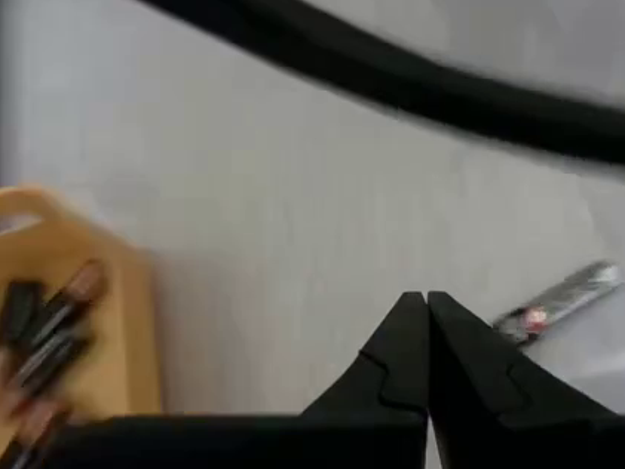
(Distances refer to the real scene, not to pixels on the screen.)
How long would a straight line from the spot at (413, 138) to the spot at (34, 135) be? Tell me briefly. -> Approximately 20.8 cm.
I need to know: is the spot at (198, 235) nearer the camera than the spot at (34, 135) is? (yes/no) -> Yes.
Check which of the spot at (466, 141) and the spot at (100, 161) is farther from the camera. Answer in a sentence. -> I think the spot at (100, 161).
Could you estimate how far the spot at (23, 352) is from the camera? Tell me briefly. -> 23.2 cm from the camera.
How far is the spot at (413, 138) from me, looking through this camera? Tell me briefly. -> Roughly 21.2 cm from the viewpoint.
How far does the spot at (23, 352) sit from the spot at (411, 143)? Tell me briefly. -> 19.7 cm or so.
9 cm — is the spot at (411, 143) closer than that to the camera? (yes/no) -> No.
